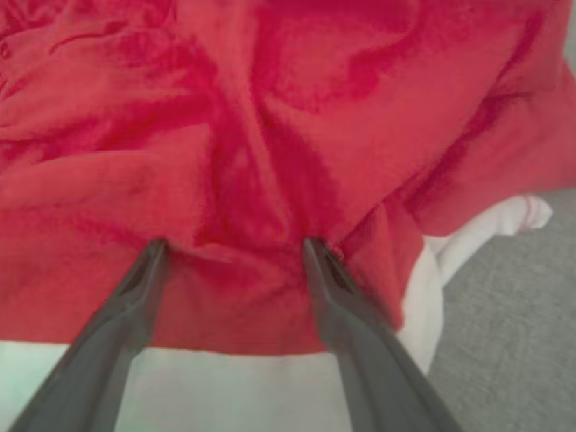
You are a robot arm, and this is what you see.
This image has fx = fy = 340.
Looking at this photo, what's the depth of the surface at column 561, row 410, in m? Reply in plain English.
About 0.109 m.
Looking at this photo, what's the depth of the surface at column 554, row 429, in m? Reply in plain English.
About 0.107 m.
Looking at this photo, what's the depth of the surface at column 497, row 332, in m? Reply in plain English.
About 0.116 m.
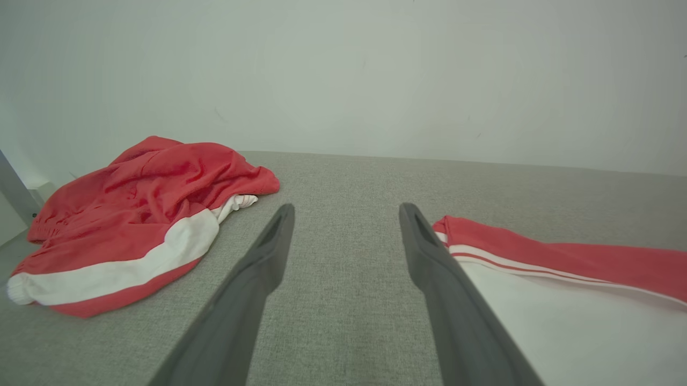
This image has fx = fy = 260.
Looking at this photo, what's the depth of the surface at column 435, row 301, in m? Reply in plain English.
About 0.076 m.
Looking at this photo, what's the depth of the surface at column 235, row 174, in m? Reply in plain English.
About 0.305 m.
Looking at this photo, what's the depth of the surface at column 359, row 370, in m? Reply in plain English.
About 0.164 m.
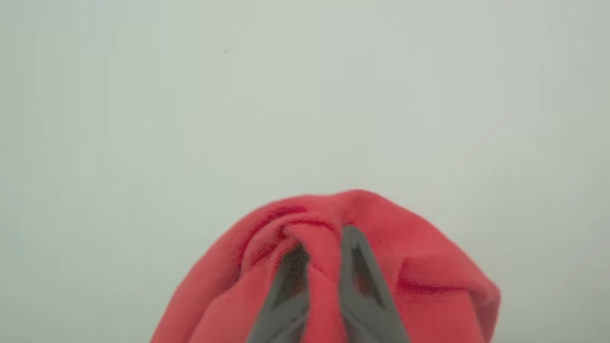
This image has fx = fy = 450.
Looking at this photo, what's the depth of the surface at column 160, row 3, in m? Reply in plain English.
About 0.429 m.
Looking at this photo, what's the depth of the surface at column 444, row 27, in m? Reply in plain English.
About 0.401 m.
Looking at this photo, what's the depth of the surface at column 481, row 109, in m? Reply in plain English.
About 0.418 m.
